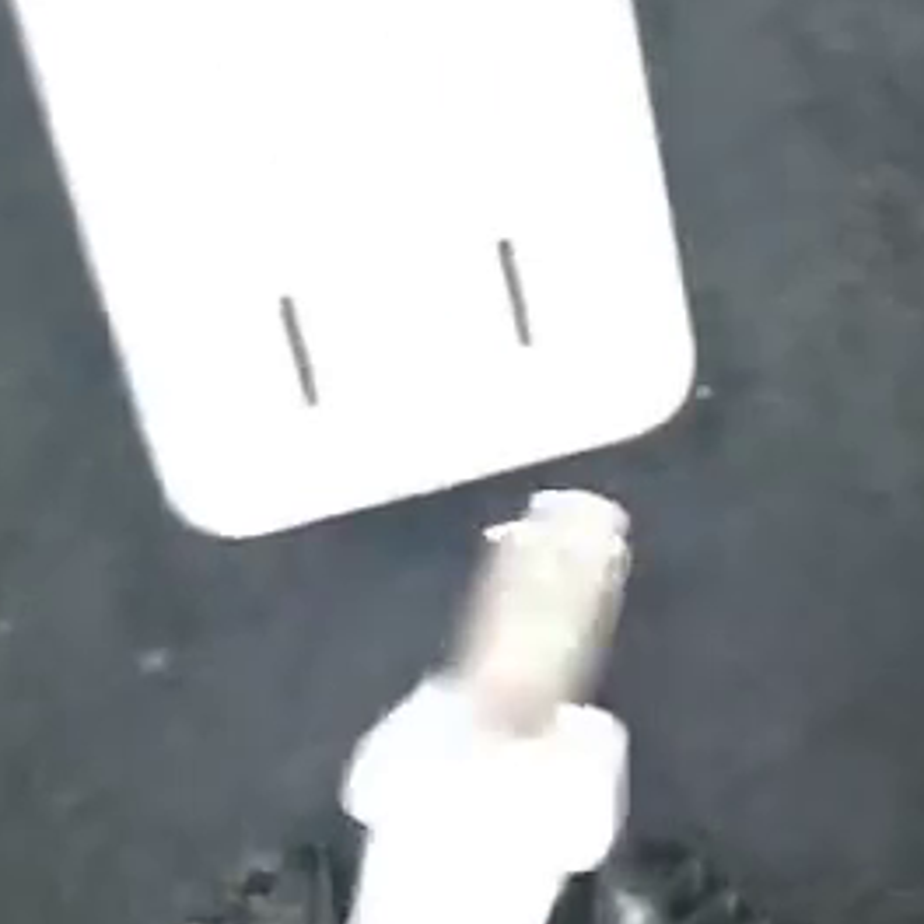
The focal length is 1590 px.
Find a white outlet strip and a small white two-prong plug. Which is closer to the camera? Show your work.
White outlet strip: pixel (344, 183), depth ~ 8.1 cm
Small white two-prong plug: pixel (449, 918), depth ~ 10.8 cm
Comparison: 8.1 < 10.8
Answer: white outlet strip
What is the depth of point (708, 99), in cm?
10.0
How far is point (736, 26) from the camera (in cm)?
9.9
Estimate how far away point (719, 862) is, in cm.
11.8
